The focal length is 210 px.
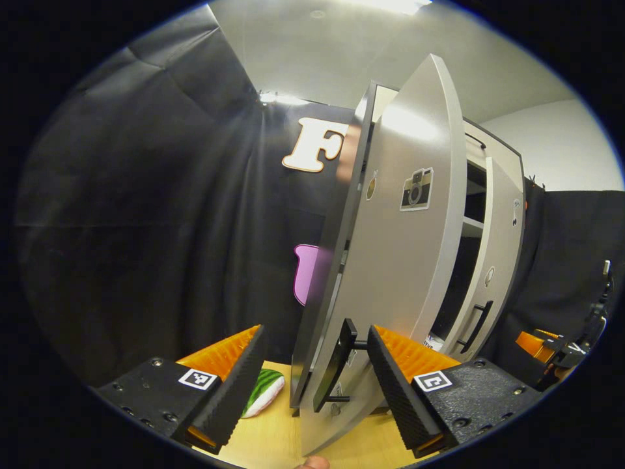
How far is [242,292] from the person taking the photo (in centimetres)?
69.3

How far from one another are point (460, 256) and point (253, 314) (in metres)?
0.80

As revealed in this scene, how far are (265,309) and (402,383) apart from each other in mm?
715

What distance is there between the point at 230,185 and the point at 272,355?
765 millimetres

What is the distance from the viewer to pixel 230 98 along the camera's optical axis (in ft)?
1.98

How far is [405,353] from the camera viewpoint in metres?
0.09

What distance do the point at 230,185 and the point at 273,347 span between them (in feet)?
2.35

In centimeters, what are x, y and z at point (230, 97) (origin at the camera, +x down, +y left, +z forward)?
(-60.7, 32.7, 59.7)

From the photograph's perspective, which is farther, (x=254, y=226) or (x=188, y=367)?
(x=254, y=226)

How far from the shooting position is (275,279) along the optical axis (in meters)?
0.72

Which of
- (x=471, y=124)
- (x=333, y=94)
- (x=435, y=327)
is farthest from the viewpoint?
(x=333, y=94)

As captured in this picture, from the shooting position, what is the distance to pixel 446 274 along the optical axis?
0.12 meters

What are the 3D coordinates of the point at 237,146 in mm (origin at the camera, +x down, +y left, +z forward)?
(-390, 295, 709)

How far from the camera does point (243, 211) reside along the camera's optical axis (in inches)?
28.06

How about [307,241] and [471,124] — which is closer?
[471,124]

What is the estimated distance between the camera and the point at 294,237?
2.440 feet

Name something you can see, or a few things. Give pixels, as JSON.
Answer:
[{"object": "wooden floor", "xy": [268, 436]}]

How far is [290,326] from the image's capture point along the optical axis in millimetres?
710
